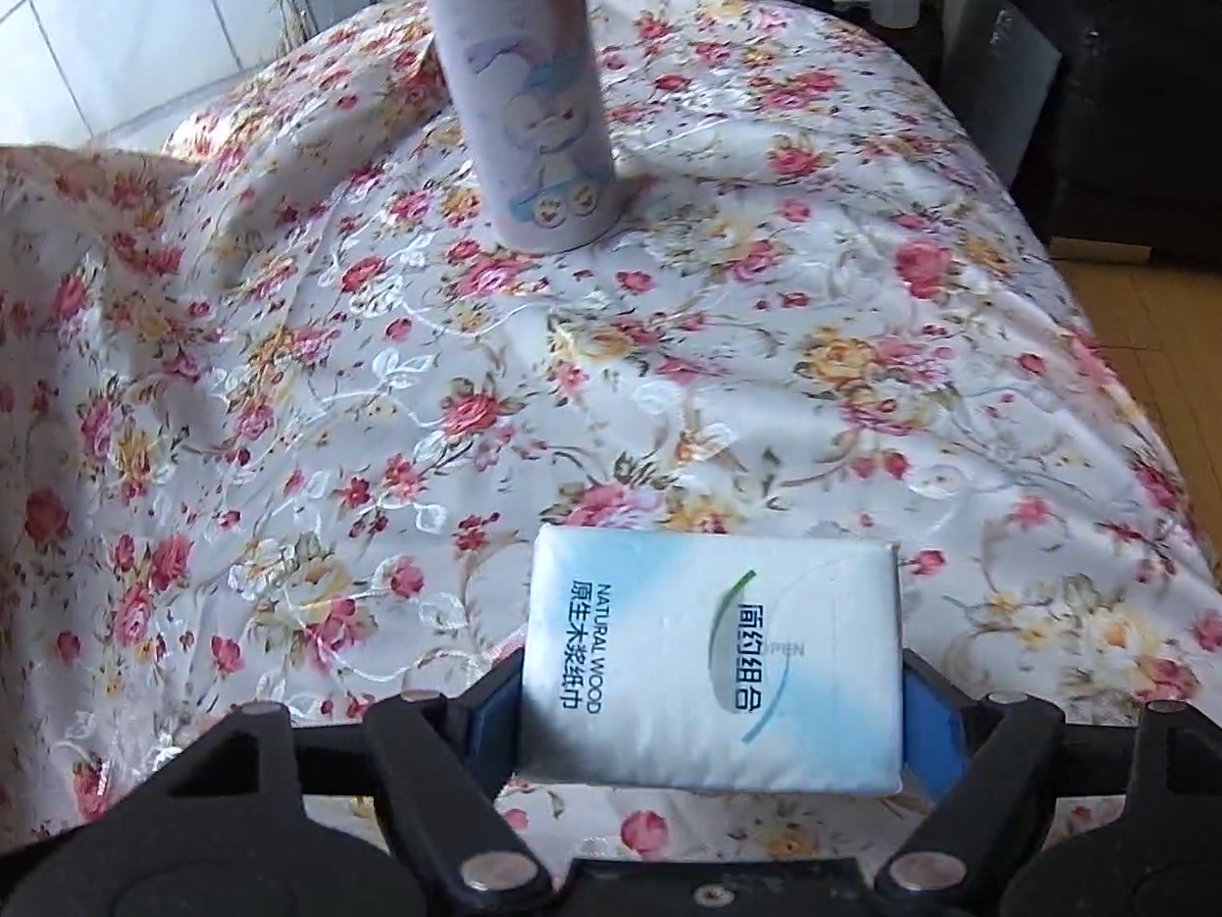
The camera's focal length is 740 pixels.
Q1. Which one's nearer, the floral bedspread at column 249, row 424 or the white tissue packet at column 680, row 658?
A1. The white tissue packet

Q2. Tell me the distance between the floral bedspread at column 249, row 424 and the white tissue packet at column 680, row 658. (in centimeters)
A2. 23.7 centimeters

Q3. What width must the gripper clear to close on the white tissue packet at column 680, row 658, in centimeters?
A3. 4.6 centimeters

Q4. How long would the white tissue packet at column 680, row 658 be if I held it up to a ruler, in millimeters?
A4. 67 millimeters

